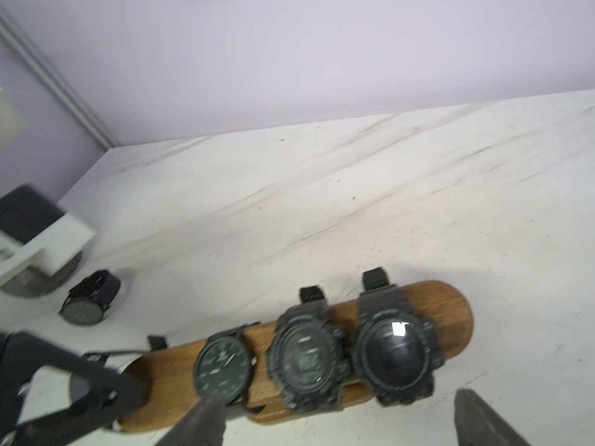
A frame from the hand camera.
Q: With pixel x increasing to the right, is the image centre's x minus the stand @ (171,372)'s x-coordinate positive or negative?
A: Positive.
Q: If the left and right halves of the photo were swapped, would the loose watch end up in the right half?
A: Yes.
